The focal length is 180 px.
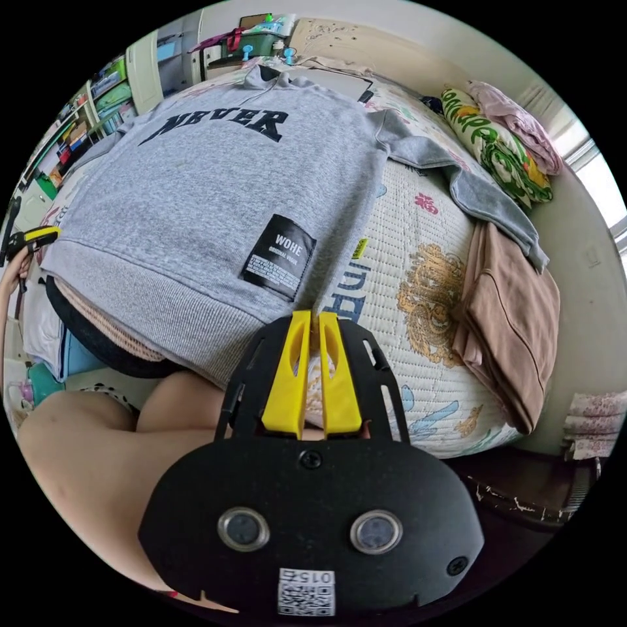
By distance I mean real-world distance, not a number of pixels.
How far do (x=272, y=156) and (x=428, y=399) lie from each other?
0.515 m

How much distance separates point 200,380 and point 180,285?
132mm

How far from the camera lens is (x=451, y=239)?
0.326 meters

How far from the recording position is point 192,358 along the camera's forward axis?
0.661 ft

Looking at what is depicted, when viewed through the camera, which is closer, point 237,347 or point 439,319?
point 237,347

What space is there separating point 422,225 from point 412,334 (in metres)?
0.242

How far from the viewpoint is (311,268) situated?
0.244 m

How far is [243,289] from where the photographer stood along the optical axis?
21.1cm

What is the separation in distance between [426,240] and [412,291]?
13.1 cm

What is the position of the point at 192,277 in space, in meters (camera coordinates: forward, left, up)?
(0.196, 0.149, 0.052)

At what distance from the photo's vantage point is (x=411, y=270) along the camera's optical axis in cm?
28.9

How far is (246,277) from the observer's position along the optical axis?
214mm

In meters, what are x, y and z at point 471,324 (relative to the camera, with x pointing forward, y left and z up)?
(0.234, -0.262, -0.007)

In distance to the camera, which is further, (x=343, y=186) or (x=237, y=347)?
(x=343, y=186)

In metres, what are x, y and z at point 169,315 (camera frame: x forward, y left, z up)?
(0.192, 0.182, 0.006)

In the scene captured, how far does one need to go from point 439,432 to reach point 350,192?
48.2cm

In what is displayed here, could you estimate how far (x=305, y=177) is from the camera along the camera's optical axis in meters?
0.258

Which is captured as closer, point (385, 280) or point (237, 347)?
point (237, 347)

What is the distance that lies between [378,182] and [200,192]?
1.062 feet

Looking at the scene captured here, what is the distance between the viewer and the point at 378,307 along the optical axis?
26.6 cm

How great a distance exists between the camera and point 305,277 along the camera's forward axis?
0.240 meters
